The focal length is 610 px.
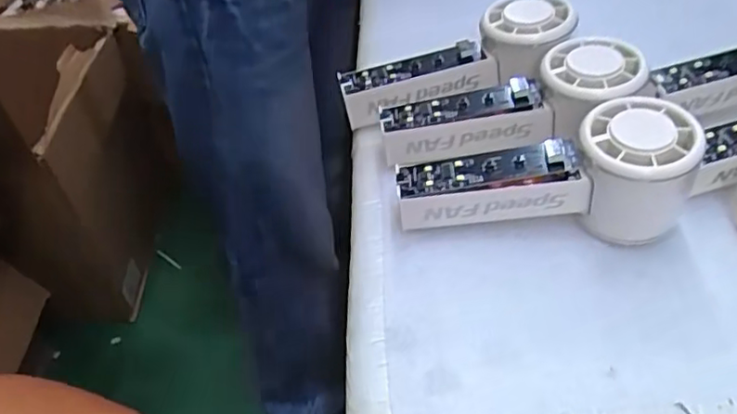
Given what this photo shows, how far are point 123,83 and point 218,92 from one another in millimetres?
612

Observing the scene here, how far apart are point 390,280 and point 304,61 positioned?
1.133 feet

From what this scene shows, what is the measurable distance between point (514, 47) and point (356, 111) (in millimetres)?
106

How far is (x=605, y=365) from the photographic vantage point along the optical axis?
11.17 inches

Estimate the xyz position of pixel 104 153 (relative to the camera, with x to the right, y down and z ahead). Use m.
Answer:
(-0.496, -0.100, 1.153)

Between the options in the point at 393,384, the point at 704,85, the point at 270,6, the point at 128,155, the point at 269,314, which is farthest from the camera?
the point at 128,155

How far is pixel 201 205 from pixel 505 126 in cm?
102.9

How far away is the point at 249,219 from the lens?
0.713 meters

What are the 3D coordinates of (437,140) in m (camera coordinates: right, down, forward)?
(0.041, -0.039, 0.362)

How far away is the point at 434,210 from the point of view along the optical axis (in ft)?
1.076

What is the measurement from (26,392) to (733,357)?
33.3 centimetres

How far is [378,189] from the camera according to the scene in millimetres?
363

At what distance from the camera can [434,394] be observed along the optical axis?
27.6cm

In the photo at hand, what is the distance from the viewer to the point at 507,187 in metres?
0.316

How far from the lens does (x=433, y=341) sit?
0.295 m

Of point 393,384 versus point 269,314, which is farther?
point 269,314

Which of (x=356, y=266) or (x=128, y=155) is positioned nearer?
(x=356, y=266)

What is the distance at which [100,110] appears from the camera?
1103 millimetres

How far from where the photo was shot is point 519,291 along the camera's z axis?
313 millimetres

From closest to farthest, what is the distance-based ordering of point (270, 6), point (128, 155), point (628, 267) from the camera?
point (628, 267), point (270, 6), point (128, 155)

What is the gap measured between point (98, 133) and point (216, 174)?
0.571 metres

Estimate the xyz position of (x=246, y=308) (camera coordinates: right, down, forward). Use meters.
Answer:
(-0.160, 0.133, 0.804)

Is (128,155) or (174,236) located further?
(174,236)
